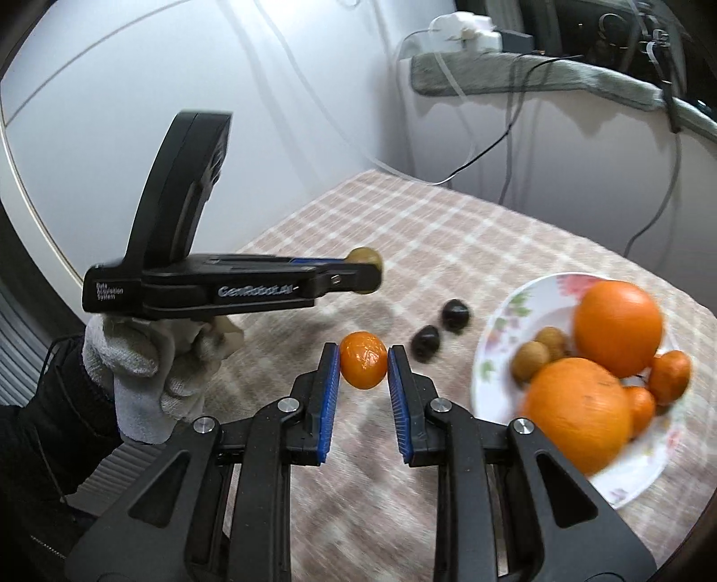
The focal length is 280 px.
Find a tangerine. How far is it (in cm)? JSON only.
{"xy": [362, 352], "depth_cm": 12.6}
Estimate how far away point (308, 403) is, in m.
0.080
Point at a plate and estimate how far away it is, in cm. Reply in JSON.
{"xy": [549, 300], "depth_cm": 17.4}
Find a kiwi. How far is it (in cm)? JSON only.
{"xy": [531, 356], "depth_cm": 14.2}
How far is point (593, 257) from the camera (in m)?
0.215
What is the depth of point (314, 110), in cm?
36.9
